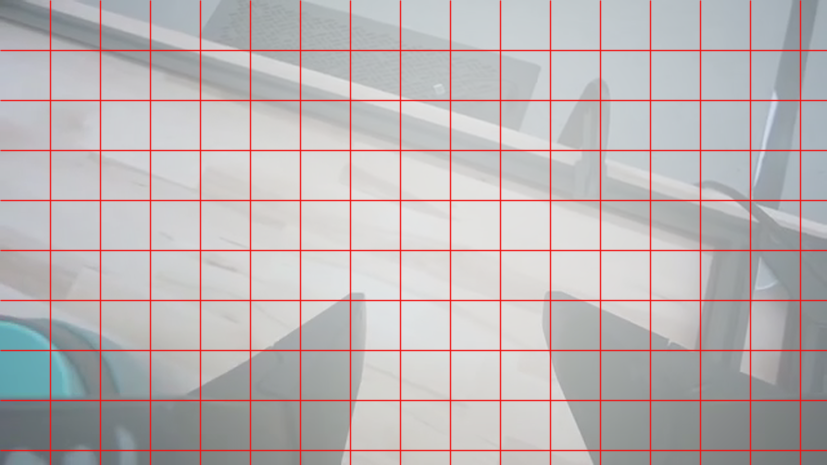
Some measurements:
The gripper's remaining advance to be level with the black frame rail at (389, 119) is 0.269 m.
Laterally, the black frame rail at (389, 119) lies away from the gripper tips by 0.033 m left.
